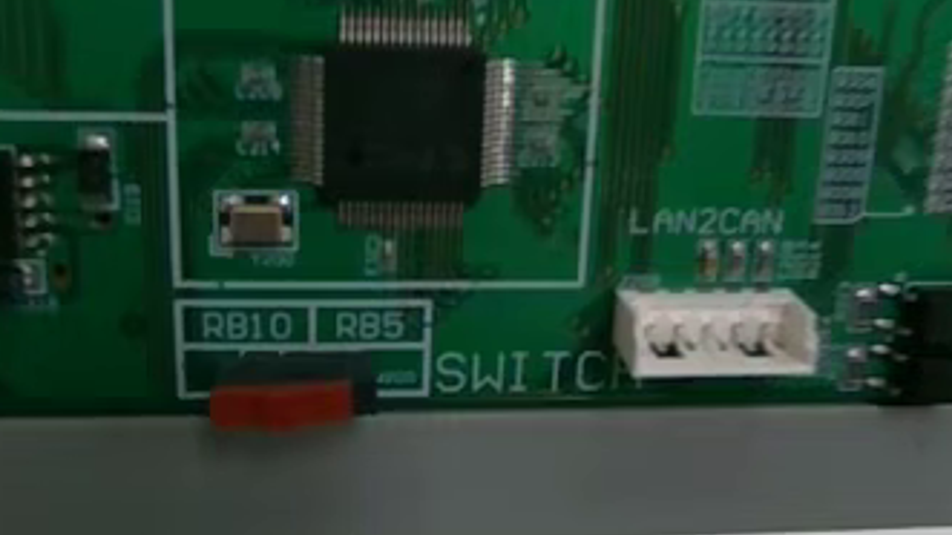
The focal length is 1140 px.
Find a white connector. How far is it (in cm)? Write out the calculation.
Position in the image: (720, 335)
Edges: (614, 335), (818, 335)
Apparent size = 818 − 614 = 204 px
Physical size ≈ 1.4 cm
Distance from the camera = focal length × physical size / apparent size = 1140 × 1.4 / 204 = 7.8 cm
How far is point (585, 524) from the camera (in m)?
0.081
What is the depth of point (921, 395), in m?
0.080
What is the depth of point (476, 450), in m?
0.079
